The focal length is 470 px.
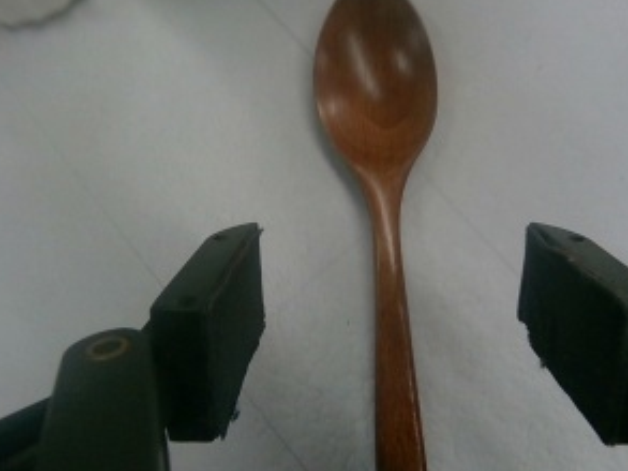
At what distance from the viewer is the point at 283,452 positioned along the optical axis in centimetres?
14.8

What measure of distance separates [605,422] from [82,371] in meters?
0.077

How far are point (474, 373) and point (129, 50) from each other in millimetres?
167

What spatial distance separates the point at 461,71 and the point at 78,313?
15.7cm

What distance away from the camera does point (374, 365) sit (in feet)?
0.492

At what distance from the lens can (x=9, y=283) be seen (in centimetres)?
16.4

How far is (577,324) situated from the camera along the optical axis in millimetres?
77

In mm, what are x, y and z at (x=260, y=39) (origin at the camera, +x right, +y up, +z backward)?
(-20, 73, -173)

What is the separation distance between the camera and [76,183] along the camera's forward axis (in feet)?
0.553

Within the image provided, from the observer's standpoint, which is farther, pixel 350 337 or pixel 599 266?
pixel 350 337

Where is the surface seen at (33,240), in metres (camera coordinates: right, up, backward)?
(-0.095, -0.002, -0.166)

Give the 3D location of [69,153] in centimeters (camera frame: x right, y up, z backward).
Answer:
(-8.6, 2.9, -17.1)

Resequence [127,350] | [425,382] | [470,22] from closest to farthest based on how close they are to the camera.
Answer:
1. [127,350]
2. [425,382]
3. [470,22]

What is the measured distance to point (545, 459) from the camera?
14.1 cm

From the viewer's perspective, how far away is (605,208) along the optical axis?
6.05 inches

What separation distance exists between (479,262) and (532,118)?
0.185 ft

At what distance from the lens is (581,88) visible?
0.161 metres

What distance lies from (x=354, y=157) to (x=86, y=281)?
0.324 feet

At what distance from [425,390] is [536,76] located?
0.390ft

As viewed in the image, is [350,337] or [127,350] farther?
[350,337]

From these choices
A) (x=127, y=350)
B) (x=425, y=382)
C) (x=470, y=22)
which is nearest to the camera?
(x=127, y=350)

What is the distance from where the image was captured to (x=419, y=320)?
5.96 inches

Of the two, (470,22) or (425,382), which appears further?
(470,22)
